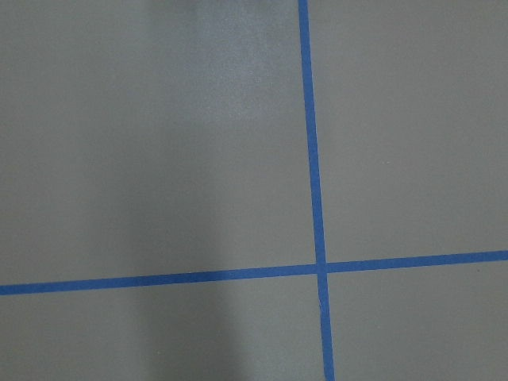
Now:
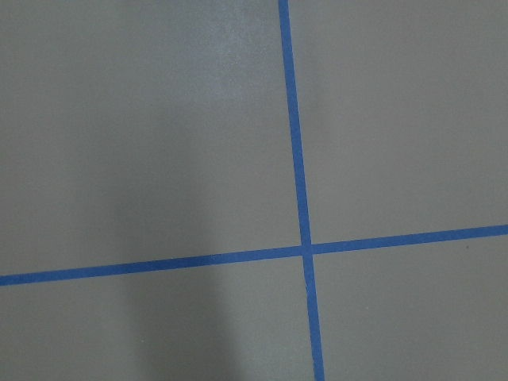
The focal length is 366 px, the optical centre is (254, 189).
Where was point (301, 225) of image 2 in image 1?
[316, 243]
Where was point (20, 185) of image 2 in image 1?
[44, 196]
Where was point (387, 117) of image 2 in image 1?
[403, 142]
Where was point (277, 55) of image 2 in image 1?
[297, 78]
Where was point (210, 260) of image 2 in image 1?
[227, 275]
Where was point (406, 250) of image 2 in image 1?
[418, 271]
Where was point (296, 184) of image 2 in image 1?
[312, 204]
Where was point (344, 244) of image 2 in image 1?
[358, 263]
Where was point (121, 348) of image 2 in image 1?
[137, 360]
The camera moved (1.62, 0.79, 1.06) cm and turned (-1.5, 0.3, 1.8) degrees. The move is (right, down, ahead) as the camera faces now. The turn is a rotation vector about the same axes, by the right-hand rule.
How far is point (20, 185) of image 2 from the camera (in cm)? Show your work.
Same point in image 1: (44, 196)
Lens distortion: small
With the camera's turn undone = (44, 196) rotated by (1.5, -0.3, -1.8) degrees = (42, 193)
Disparity in x = 42 - 20 = 22 px
Pixels from centre = 42 - 254 = -212 px
Depth = (focal length * move right - pixels from centre * move ahead) / disparity = (366 * 1.62 - (-212) * 1.06) / 22 = (592.92 - (-224.72)) / 22 = 817.64 / 22 = 37.2 cm
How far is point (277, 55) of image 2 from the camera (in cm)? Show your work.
Same point in image 1: (297, 78)
Lens distortion: small
With the camera's turn undone = (297, 78) rotated by (1.5, -0.3, -1.8) degrees = (292, 66)
Disparity in x = 292 - 277 = 15 px
Pixels from centre = 292 - 254 = 38 px
Depth = (focal length * move right - pixels from centre * move ahead) / disparity = (366 * 1.62 - 38 * 1.06) / 15 = (592.92 - 40.28) / 15 = 552.64 / 15 = 36.8 cm
